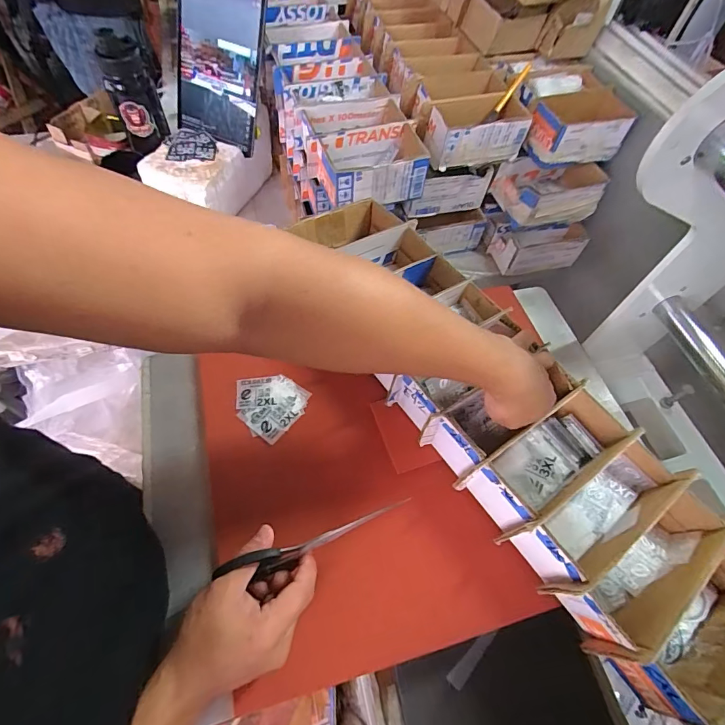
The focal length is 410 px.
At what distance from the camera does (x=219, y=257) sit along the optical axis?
8.56 inches

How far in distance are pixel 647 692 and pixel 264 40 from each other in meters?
1.009

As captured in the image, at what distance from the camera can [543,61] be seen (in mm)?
779

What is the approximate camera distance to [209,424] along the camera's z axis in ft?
1.614

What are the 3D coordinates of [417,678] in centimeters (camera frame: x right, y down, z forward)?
(5.9, 33.9, 44.1)

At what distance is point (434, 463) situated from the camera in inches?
18.45

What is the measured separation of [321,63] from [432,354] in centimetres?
68.5

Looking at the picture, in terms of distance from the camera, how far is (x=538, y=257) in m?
0.782

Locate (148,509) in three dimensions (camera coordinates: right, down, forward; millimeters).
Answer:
(-229, 157, 439)

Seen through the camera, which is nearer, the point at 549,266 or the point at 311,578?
the point at 311,578

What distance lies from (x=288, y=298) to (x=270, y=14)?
34.86 inches

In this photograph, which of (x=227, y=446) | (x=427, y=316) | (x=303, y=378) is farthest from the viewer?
(x=303, y=378)

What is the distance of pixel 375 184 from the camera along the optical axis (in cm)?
61.8

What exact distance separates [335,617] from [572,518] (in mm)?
257

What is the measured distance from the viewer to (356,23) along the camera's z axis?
0.937 metres

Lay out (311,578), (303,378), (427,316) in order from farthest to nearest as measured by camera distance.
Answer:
(303,378) > (311,578) > (427,316)

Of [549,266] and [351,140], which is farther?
[549,266]

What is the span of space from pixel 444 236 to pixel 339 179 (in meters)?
0.270

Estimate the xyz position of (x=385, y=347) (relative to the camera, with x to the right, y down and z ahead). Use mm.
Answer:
(16, -11, 281)

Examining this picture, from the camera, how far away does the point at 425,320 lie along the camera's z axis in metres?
0.293

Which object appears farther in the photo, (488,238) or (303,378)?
(488,238)

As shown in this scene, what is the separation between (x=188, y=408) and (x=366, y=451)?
0.745 feet

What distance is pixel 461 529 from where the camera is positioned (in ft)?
1.432
